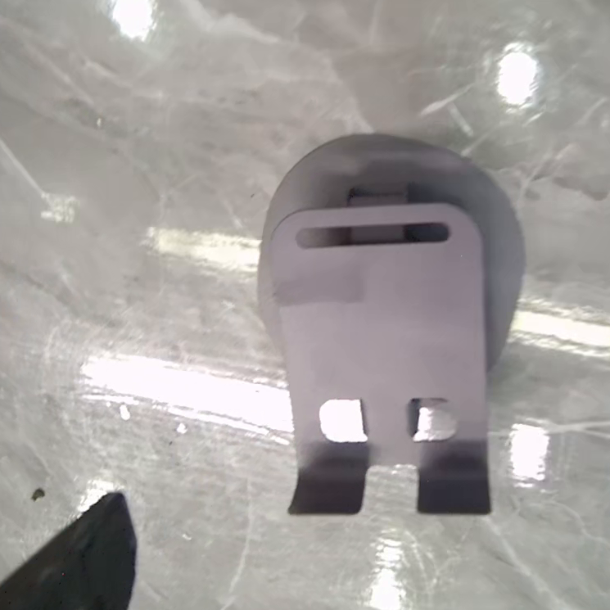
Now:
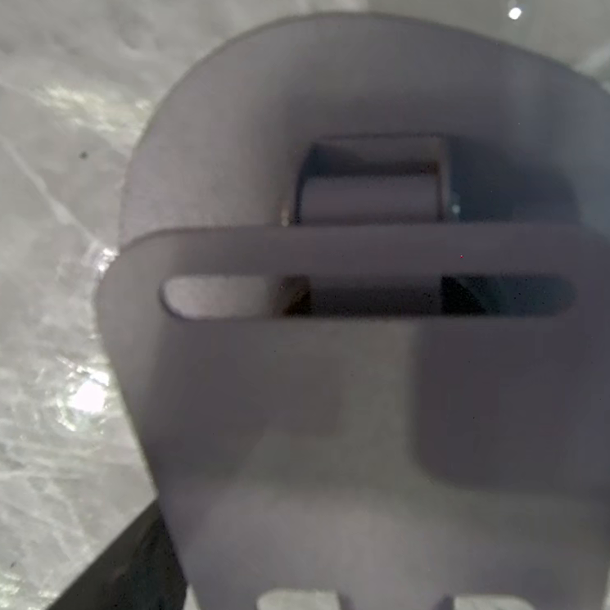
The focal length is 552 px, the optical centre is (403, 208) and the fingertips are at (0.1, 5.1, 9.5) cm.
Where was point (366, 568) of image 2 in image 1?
[375, 381]
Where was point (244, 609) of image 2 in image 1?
[313, 415]
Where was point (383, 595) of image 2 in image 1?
[381, 397]
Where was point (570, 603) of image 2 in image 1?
[471, 398]
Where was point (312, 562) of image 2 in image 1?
[351, 379]
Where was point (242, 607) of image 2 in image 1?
[312, 413]
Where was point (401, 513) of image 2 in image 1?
[389, 344]
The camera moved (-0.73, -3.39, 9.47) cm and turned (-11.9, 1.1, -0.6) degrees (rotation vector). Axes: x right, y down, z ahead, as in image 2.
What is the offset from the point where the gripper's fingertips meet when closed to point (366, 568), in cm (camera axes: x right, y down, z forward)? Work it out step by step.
Match in image 1: (375, 381)
Lens distortion: small
With the camera's turn undone = (375, 381) rotated by (11.9, -1.1, 0.6) degrees = (365, 261)
Parallax in y = 261 − 568 = -307 px
Pixels from centre = 261 − 208 = 53 px
Depth = (focal length × move down − pixels from centre × move ahead) ÷ parallax = (552 × (-3.39) − 53 × 9.47) ÷ (-307) = (-1871.28 − 501.91) ÷ (-307) = -2373.19 ÷ (-307) = 7.7 cm
Right of the camera ≈ -0.5 cm
Down from the camera ≈ 4.7 cm
From the fingertips = (right, down, depth) − fingertips = (-0.5, 4.7, 7.7) − (0.1, 5.1, 9.5) = (-0.6, -0.4, -1.8) cm
Between the fingers? maybe
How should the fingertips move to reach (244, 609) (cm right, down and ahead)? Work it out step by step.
Match in image 1: (313, 415)
Lens distortion: small
With the camera's turn undone = (313, 415) rotated by (11.9, -1.1, 0.6) degrees = (306, 292)
Parallax in y = 292 − 609 = -317 px
Pixels from centre = 292 − 208 = 84 px
Depth = (focal length × move down − pixels from centre × move ahead) ÷ parallax = (552 × (-3.39) − 84 × 9.47) ÷ (-317) = (-1871.28 − 795.48) ÷ (-317) = -2666.76 ÷ (-317) = 8.4 cm
Right of the camera ≈ -2.4 cm
Down from the camera ≈ 5.7 cm
From the fingertips = (right, down, depth) − fingertips = (-2.4, 5.7, 8.4) − (0.1, 5.1, 9.5) = (-2.5, 0.6, -1.1) cm
Between the fingers? maybe
